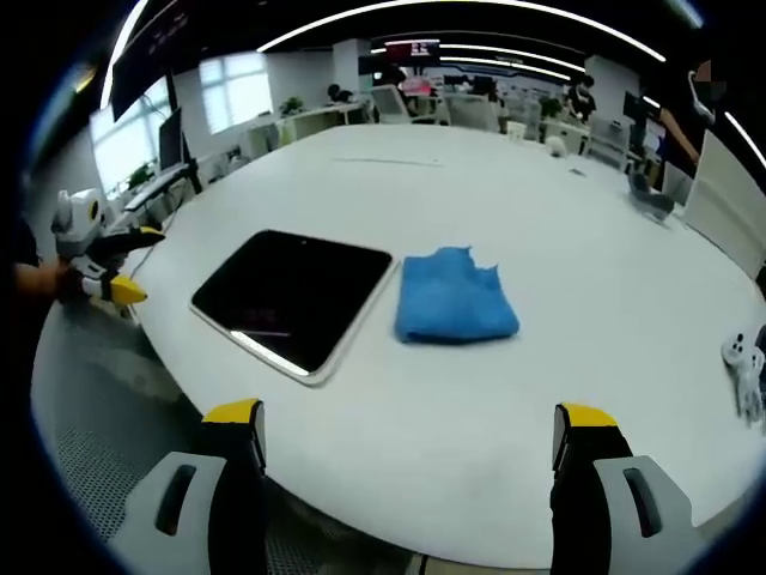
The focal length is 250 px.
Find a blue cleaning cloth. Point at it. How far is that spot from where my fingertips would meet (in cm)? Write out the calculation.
Where the fingertips would meet: at (419, 396), depth ≈ 12.8 cm
Blue cleaning cloth: at (453, 302), depth ≈ 20.0 cm
Forward = object depth − fingertip depth = 20.0 − 12.8 = 7.2 cm
Right of the fingertips ≈ 3.3 cm
Down from the fingertips ≈ -4.8 cm
Total distance = √(forward² + right² + down²) = √(7.2² + 3.3² + (-4.8)²) = 9.3 cm
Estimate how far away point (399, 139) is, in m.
0.727
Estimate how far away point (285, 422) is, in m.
0.157
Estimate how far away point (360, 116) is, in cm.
358.9
